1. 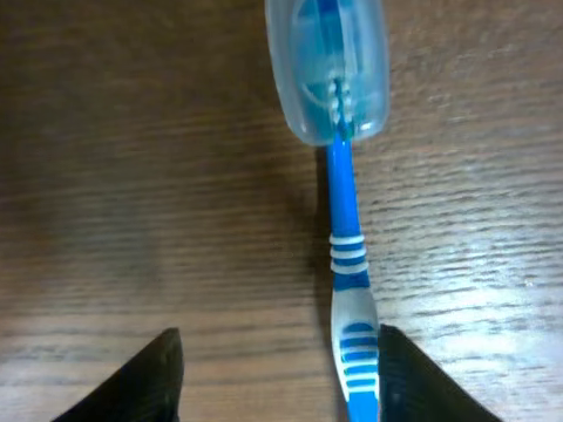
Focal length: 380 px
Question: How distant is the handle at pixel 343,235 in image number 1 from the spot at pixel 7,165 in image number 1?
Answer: About 0.097m.

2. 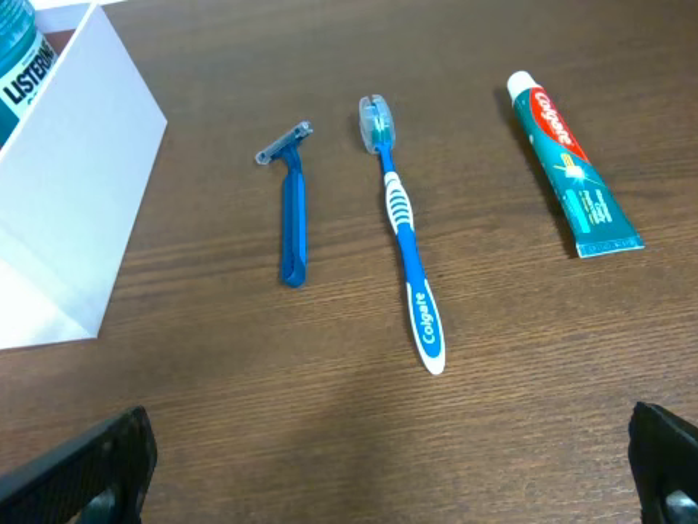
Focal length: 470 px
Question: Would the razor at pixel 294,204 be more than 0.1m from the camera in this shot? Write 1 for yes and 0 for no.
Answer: 1

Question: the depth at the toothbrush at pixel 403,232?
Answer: About 0.259m.

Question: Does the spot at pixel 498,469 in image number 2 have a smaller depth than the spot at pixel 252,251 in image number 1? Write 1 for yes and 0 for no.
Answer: 0

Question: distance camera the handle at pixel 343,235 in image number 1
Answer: About 0.101m.

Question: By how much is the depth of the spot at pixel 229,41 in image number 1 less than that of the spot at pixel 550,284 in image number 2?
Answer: 0.140m.

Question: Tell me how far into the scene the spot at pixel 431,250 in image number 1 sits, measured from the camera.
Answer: About 0.110m.

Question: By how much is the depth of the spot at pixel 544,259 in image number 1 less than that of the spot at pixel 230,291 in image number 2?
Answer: 0.158m.

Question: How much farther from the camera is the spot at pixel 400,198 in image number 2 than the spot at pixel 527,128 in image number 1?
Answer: 0.174m.

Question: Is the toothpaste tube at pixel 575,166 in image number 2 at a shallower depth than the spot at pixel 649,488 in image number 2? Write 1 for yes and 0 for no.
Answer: 0

